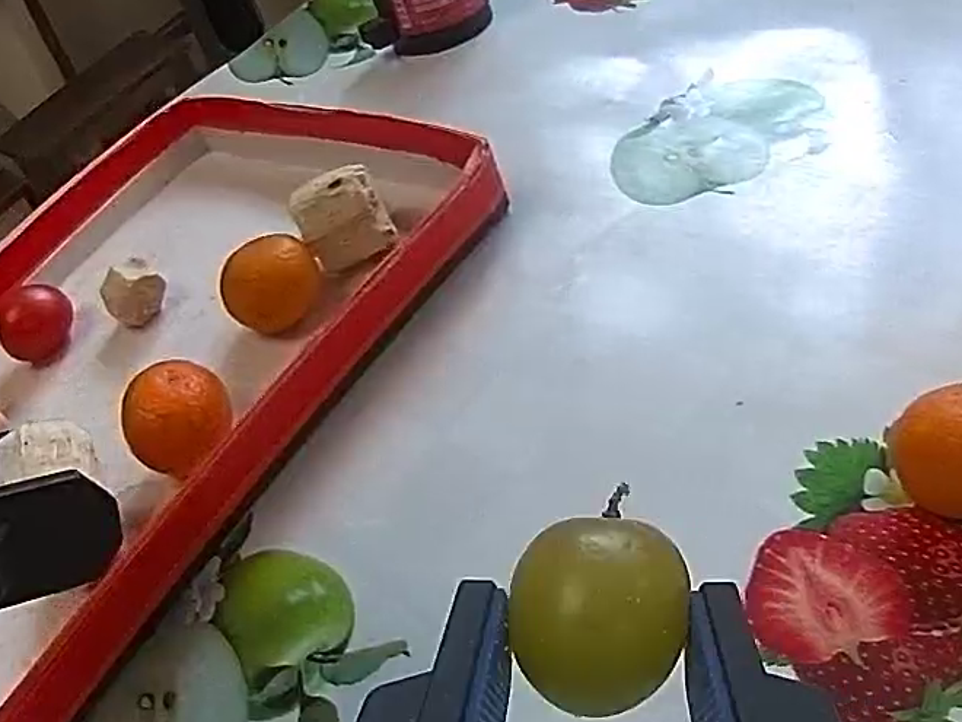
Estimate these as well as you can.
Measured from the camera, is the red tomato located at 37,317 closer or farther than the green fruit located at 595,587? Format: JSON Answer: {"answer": "farther"}
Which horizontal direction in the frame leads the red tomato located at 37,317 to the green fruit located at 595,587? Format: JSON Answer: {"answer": "right"}
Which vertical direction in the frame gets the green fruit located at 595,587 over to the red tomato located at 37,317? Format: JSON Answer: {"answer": "up"}
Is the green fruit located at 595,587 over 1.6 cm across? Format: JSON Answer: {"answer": true}
